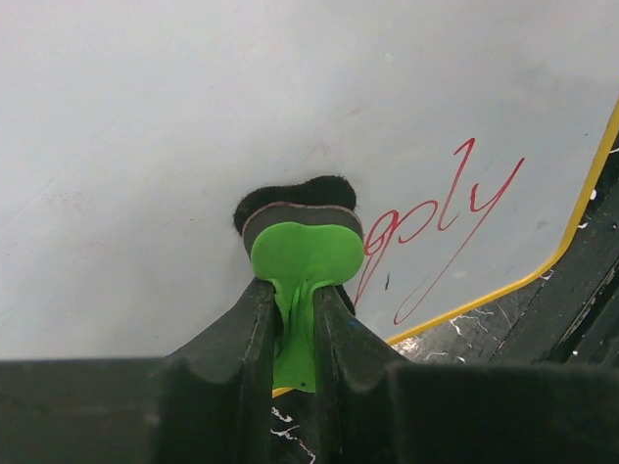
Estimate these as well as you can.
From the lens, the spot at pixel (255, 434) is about 8 centimetres away.
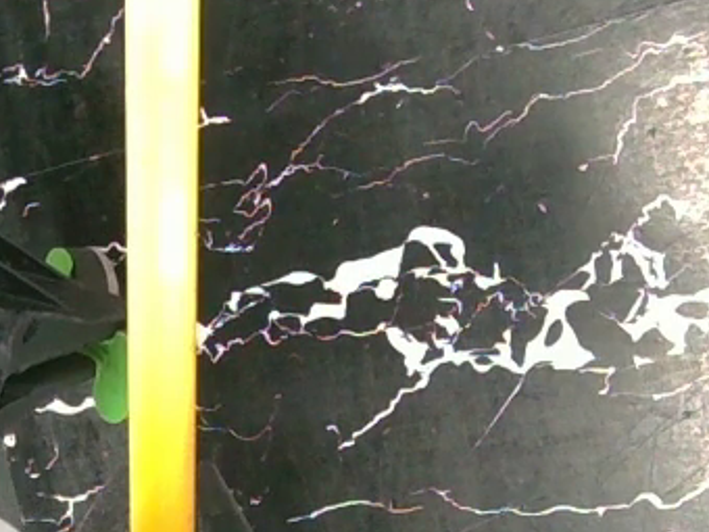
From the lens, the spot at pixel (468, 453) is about 34 centimetres away.
